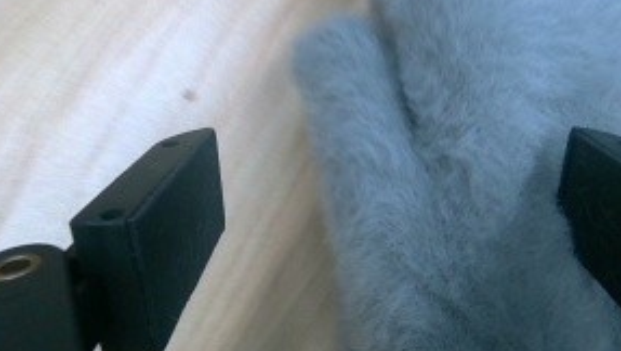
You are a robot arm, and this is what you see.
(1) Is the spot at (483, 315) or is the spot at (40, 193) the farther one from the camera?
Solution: The spot at (40, 193)
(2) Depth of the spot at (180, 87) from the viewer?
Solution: Around 0.158 metres
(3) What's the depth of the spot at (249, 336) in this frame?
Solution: Around 0.136 metres
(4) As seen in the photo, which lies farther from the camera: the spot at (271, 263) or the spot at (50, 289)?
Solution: The spot at (271, 263)
